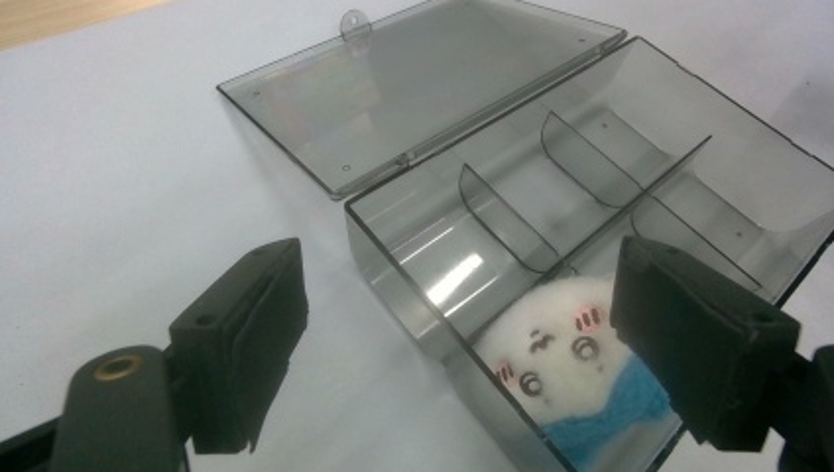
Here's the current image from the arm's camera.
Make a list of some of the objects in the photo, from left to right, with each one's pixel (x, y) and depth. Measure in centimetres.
- clear gray plastic box: [494, 152], 20.3 cm
- white plush toy: [557, 351], 13.5 cm

